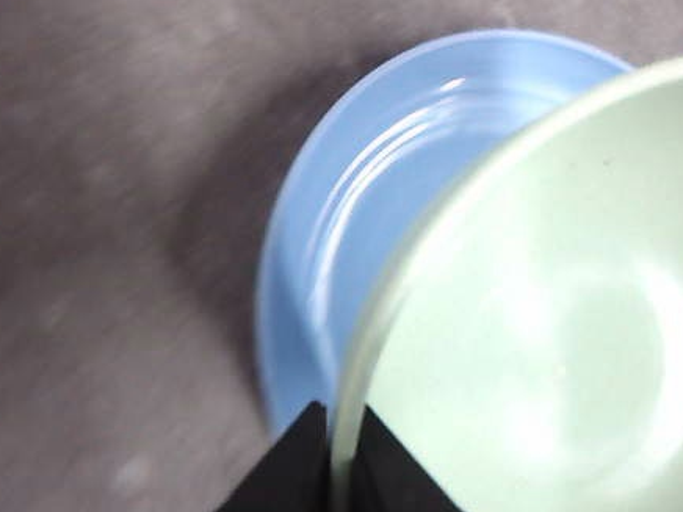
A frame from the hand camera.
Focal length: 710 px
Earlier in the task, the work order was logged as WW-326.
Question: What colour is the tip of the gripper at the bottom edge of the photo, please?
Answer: The gripper tip is black.

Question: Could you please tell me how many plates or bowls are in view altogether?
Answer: There are two dishes in view.

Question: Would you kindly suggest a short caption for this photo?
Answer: Gripper holding a dish above another

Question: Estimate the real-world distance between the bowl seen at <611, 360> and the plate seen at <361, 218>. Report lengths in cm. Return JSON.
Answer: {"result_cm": 10.4}

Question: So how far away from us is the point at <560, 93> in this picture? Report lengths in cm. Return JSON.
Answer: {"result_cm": 26.7}

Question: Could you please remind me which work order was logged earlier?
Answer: The work order logged earlier was WW-326.

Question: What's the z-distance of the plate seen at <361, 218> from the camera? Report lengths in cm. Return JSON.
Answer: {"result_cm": 24.2}

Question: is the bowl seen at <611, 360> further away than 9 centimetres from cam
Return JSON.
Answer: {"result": true}

